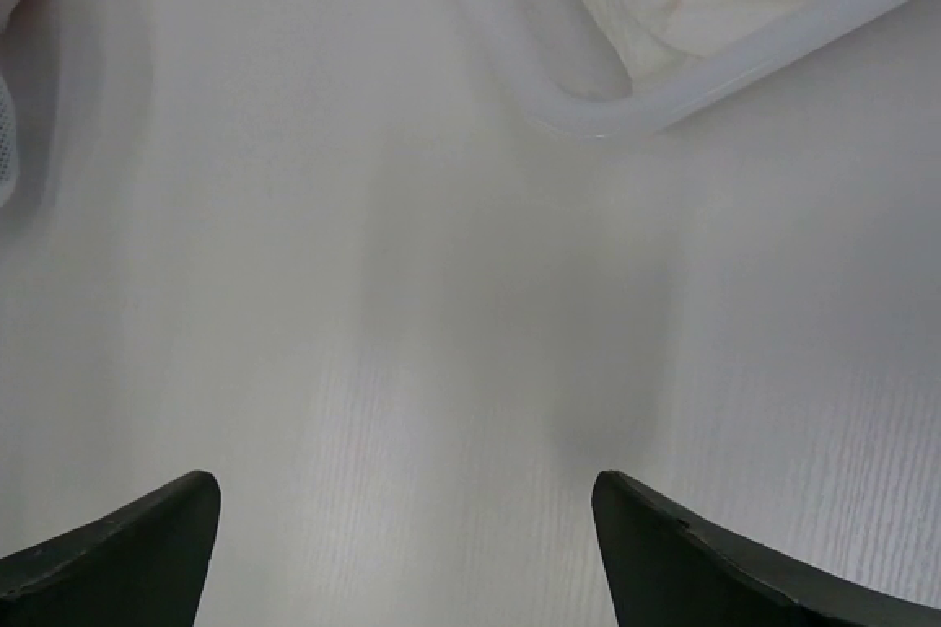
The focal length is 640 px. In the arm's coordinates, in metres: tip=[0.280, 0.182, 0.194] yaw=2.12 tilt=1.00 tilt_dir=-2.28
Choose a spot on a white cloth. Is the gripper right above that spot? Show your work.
White cloth: at (656, 35)
Where the gripper would land: (563, 455)
Error right in the picture ≈ 0.047 m
Error up in the picture ≈ 0.181 m
Picture right, in the arm's axes = (cos(yaw), sin(yaw)) = (cos(2.12), sin(2.12)) = (-0.522, 0.853)
Picture up, in the arm's axes = (-sin(yaw), cos(yaw)) = (-0.853, -0.522)
Move = error right · picture right + error up · picture up = 0.047 · (-0.522, 0.853) + 0.181 · (-0.853, -0.522) = (-0.179, -0.054) m
New position = tip + move = (0.280, 0.182) + (-0.179, -0.054) = (0.101, 0.128) m
Distance to move = √((-0.179)² + (-0.054)²) = 0.187 m
Lined up (within 0.02 m)? 0.187 ≥ 0.02, so no
